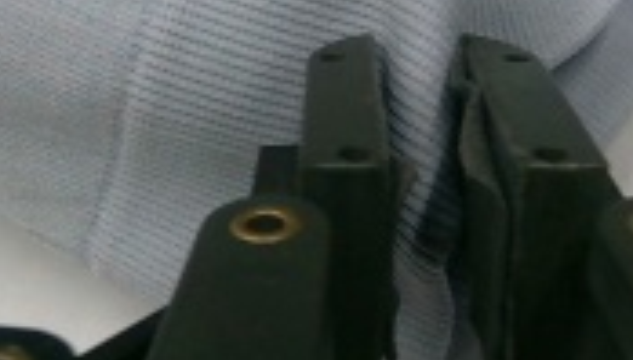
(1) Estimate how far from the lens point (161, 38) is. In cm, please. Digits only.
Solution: 10.0
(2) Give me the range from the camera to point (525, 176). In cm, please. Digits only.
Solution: 7.7
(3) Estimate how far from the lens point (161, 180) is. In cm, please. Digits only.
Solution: 10.8
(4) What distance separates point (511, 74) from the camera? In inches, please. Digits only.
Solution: 3.7
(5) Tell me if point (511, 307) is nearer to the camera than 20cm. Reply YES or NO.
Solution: YES
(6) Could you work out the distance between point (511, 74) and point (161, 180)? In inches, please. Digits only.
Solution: 1.9
